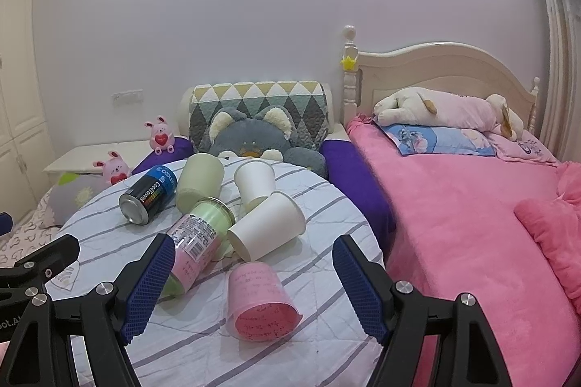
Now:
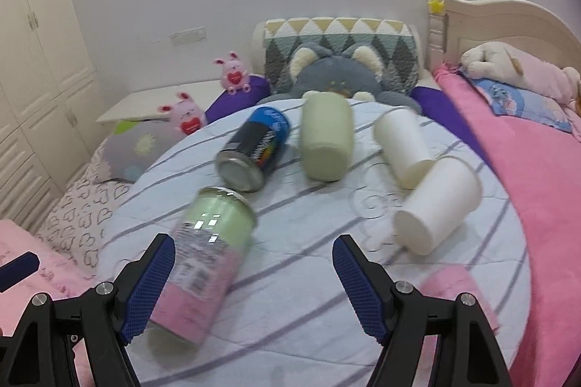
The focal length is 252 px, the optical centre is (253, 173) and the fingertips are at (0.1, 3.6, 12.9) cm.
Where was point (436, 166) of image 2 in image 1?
[265, 200]
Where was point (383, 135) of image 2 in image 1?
[238, 181]
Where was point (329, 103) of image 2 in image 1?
[199, 161]
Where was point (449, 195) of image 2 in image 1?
[265, 219]
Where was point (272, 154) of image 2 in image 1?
[157, 198]
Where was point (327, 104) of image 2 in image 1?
[197, 162]
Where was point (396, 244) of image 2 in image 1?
[234, 257]
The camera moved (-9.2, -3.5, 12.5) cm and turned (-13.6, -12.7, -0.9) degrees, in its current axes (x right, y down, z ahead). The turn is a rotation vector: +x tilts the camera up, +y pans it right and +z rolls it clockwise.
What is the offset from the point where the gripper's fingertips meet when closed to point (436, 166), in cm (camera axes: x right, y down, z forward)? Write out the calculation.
Same point in image 1: (265, 200)
Lens distortion: too large to triangulate
Estimated depth ≈ 20.4 cm
Right of the camera ≈ 18.5 cm
Down from the camera ≈ -0.6 cm
From the fingertips = (right, down, depth) − fingertips = (18.5, -0.6, 20.4) − (0.1, 3.6, 12.9) = (18.4, -4.2, 7.5) cm
Would closing now pinch that exact spot? no
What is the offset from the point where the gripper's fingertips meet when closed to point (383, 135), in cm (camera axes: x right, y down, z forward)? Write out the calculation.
Same point in image 1: (238, 181)
Lens distortion: too large to triangulate
Estimated depth ≈ 28.0 cm
Right of the camera ≈ 16.3 cm
Down from the camera ≈ -4.7 cm
From the fingertips = (right, down, depth) − fingertips = (16.3, -4.7, 28.0) − (0.1, 3.6, 12.9) = (16.2, -8.3, 15.1) cm
Would closing now pinch that exact spot? no
